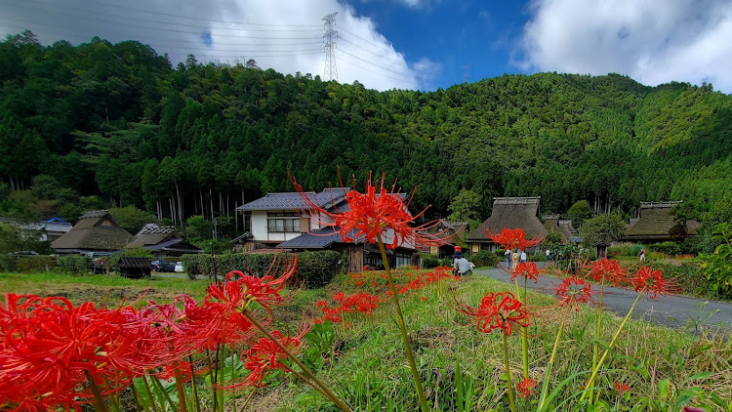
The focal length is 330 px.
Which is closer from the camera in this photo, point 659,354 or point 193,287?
point 659,354

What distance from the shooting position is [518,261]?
1.96 m

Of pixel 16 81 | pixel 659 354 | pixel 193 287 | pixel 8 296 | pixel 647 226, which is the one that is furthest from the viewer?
pixel 16 81

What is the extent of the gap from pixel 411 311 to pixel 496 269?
18.0m

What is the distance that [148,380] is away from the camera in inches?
84.0

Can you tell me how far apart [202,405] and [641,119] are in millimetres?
91410

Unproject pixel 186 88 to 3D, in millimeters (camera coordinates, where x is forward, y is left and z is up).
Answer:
(58719, 31610, 20757)

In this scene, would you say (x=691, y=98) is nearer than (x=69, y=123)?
No

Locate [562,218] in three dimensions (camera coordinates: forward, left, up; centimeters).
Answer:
(4762, -2815, -175)

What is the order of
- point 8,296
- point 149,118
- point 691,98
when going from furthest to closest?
point 691,98
point 149,118
point 8,296

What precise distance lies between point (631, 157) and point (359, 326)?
2926 inches

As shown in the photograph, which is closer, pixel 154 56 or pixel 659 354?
pixel 659 354

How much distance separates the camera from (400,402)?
2.14 meters

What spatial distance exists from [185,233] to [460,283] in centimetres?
3634

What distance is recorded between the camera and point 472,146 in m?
69.6

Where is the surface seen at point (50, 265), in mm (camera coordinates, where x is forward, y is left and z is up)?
(16656, 15807, -2956)

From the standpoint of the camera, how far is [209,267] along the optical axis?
43.6ft

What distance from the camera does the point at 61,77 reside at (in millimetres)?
45500

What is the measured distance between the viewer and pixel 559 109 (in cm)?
7750

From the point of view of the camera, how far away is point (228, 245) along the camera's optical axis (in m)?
26.7

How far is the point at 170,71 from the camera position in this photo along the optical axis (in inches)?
2453

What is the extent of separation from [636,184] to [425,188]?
103 feet

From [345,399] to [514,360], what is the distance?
1.38 metres
